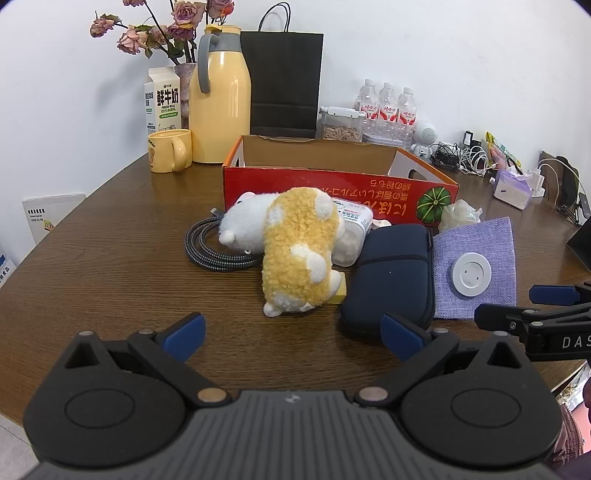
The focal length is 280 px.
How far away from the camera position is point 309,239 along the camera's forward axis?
8.03 inches

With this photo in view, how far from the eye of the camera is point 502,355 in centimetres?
7.0

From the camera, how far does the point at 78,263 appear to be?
24.9 centimetres

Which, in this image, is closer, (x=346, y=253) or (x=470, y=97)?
(x=346, y=253)

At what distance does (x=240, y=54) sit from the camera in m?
0.477

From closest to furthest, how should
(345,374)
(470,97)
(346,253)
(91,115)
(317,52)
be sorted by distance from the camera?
(345,374) → (346,253) → (317,52) → (91,115) → (470,97)

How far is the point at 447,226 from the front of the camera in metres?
0.325

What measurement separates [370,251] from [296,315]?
9.3cm

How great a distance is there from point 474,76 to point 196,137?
3.015ft

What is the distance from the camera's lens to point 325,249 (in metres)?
0.210

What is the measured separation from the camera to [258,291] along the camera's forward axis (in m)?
0.241

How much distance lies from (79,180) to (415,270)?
1.086m

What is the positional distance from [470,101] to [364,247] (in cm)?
87.7

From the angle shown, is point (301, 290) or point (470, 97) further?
point (470, 97)

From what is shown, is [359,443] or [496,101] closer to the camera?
[359,443]

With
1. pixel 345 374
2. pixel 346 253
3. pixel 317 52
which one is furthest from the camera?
pixel 317 52

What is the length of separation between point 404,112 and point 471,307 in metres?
0.693

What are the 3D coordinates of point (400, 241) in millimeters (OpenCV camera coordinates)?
(99, -5, 244)

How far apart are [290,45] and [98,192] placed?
0.551 m

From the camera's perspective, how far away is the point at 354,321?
0.630 feet

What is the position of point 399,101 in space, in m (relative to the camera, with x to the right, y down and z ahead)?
(0.322, -0.445, 0.717)

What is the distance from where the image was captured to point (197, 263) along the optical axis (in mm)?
267

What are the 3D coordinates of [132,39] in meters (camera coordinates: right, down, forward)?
(-0.352, -0.452, 0.394)
